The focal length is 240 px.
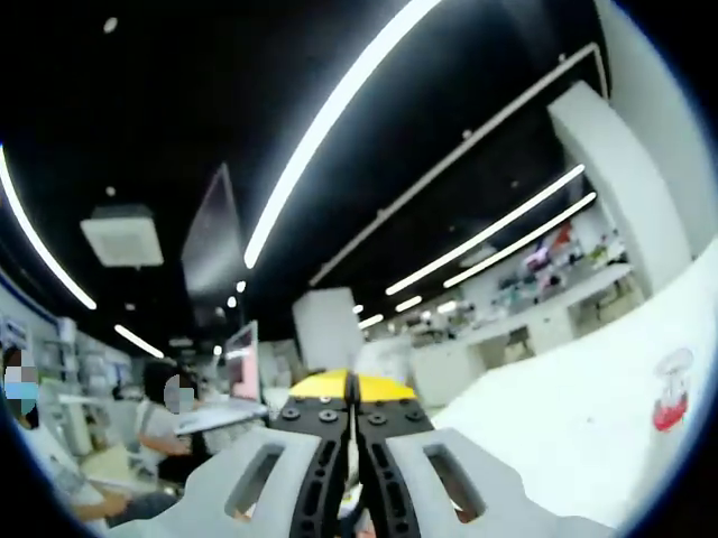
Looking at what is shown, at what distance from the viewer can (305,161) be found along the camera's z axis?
1.822 m

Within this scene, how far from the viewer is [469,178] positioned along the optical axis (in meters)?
2.828

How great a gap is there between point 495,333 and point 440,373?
2.595 feet

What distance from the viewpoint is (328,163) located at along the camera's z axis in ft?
7.673

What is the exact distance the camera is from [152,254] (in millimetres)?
2043

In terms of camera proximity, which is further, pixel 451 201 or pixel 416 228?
pixel 416 228

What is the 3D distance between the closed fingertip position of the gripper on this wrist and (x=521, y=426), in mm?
463

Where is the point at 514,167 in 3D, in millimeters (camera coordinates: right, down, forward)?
(2298, -1488, 2673)

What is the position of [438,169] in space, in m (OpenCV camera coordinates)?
(0.952, -1.166, 2.490)

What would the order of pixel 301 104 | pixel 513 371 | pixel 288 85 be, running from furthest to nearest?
pixel 301 104
pixel 288 85
pixel 513 371

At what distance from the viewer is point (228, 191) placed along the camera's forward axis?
1.868 ft

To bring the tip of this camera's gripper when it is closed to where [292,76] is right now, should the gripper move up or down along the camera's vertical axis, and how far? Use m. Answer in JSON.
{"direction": "up", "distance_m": 1.567}

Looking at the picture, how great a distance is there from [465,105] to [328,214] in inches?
85.91

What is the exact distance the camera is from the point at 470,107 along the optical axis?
5.857 feet

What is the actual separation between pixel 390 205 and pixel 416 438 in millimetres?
3174

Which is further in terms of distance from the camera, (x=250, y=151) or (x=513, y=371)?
(x=250, y=151)

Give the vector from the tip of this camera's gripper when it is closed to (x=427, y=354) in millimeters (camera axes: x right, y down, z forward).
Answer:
(843, 958, 2497)

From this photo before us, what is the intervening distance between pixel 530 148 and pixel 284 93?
3.089 m

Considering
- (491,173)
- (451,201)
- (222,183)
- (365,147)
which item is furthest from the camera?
(451,201)

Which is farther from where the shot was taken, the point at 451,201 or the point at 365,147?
the point at 451,201

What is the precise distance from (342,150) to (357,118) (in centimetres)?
41.8

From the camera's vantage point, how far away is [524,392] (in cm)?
46.6

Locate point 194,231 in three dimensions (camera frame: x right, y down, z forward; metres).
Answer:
(-0.627, -0.149, 0.763)

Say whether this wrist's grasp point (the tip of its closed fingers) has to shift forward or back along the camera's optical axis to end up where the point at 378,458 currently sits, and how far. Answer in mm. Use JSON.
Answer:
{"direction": "back", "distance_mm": 79}

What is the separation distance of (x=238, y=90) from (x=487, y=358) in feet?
11.927

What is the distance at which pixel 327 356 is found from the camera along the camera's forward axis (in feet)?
13.405

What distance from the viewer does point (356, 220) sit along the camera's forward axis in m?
3.375
